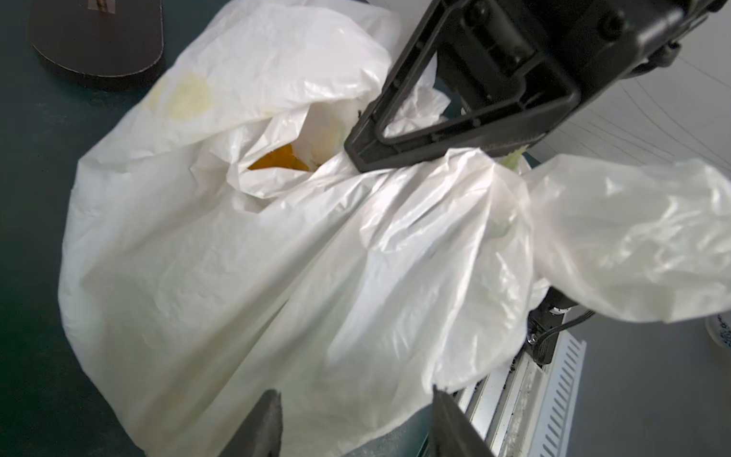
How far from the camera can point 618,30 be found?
0.098 m

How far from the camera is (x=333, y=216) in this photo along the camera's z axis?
115mm

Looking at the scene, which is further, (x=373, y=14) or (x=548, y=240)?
(x=373, y=14)

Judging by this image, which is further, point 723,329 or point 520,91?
point 723,329

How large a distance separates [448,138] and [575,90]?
43 millimetres

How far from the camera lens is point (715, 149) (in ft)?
1.691

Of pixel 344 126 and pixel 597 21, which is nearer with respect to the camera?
pixel 597 21

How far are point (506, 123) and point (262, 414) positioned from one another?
112 mm

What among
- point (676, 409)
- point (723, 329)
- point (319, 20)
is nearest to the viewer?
point (319, 20)

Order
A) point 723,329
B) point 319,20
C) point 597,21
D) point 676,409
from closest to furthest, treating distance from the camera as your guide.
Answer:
1. point 597,21
2. point 319,20
3. point 676,409
4. point 723,329

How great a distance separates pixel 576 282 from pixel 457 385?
0.160 ft

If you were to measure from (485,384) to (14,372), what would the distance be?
0.407m

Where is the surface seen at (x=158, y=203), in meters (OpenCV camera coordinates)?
(-0.083, -0.010, 0.127)

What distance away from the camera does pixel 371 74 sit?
121 mm

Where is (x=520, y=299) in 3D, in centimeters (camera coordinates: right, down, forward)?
(4.9, 2.1, 10.3)

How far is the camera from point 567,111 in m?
0.116

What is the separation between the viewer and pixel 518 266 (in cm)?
10.3

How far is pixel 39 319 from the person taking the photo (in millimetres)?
231

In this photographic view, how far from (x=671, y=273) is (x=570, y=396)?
0.382 metres

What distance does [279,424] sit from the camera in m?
0.090

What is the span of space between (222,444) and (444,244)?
4.12 inches

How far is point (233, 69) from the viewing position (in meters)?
0.115

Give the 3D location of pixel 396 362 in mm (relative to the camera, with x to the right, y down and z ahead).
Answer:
(10, 39, 100)
